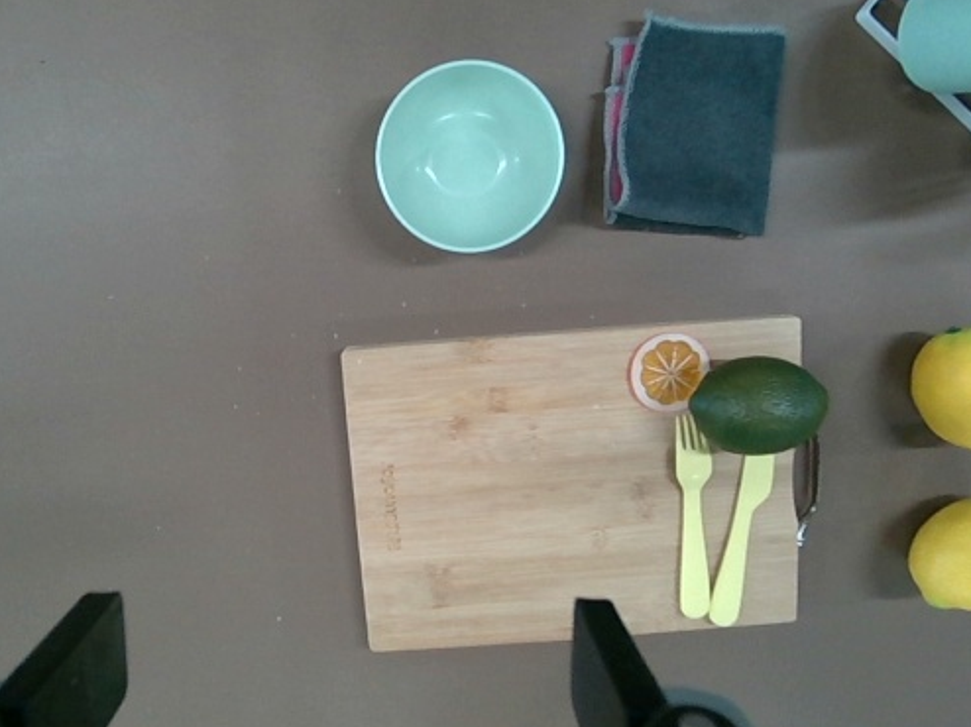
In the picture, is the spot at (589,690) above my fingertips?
no

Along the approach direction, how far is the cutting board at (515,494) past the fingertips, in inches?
approx. 15.3 in

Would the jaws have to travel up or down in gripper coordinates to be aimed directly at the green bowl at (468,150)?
up

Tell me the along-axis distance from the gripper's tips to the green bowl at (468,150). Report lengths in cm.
approx. 37.9 cm

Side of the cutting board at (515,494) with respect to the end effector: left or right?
right

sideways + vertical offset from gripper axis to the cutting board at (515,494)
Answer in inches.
right: 3.8 in; down: 4.0 in

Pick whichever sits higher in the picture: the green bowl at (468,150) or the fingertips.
the green bowl at (468,150)

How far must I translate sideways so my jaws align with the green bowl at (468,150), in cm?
right: 5.8 cm

